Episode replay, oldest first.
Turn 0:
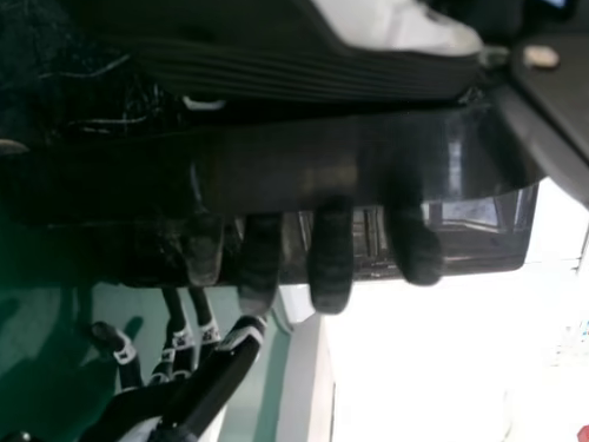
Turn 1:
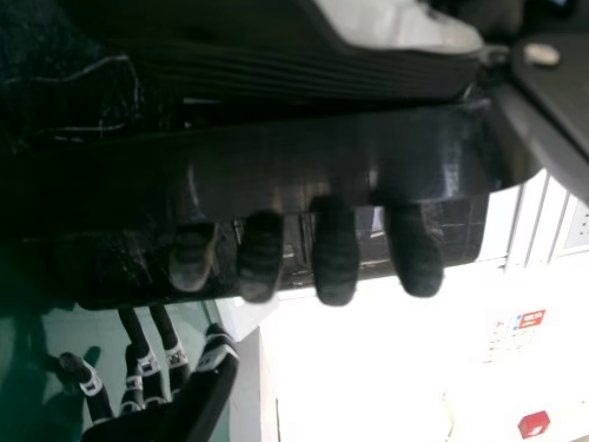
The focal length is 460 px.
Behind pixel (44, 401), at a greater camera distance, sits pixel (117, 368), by 9.4 cm.
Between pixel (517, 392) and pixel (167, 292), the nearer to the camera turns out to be pixel (167, 292).
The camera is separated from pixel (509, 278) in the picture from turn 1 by 72.4 cm.
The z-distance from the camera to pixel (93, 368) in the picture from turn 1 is 25.4 cm.
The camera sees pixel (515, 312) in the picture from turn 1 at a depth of 77.7 cm.
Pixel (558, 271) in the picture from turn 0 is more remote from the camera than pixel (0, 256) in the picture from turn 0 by 45.3 cm.
